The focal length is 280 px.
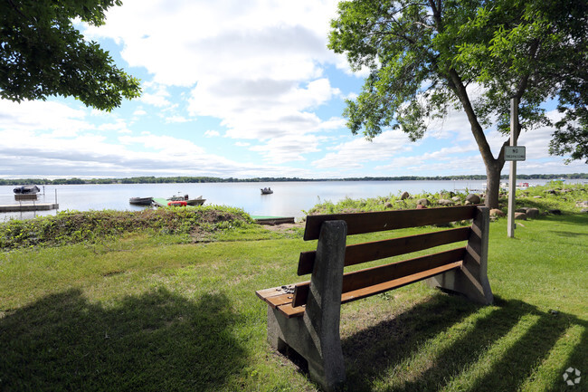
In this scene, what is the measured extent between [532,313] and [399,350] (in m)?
1.95

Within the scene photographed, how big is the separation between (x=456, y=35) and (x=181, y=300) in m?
11.3

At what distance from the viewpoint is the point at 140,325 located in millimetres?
3166

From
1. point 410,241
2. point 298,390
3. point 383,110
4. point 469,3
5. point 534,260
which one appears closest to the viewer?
point 298,390

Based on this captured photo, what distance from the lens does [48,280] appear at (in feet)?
15.1

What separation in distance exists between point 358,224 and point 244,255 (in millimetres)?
4480

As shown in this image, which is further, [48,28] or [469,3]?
[469,3]

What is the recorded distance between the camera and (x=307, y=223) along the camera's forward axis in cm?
200

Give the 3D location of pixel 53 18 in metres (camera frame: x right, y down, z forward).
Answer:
(-3.20, -2.36, 3.75)

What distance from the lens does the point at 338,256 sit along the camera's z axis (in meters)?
2.12

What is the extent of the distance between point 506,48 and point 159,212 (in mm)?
11380

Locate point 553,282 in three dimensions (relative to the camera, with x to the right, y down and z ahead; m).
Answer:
(4.12, 1.36, 4.46)

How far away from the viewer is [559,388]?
2129mm

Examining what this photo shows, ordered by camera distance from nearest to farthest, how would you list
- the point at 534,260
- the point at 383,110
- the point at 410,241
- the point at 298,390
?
the point at 298,390 → the point at 410,241 → the point at 534,260 → the point at 383,110

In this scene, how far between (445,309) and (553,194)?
793 inches

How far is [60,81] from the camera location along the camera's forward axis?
14.1 feet

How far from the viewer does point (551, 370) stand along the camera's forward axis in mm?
2324

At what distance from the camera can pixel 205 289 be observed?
428 centimetres

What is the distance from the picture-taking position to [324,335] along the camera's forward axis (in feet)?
7.14

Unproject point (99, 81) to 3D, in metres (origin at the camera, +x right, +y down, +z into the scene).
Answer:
(-3.39, -2.01, 4.92)

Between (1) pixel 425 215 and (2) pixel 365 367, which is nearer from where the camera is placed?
(2) pixel 365 367

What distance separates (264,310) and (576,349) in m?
3.11
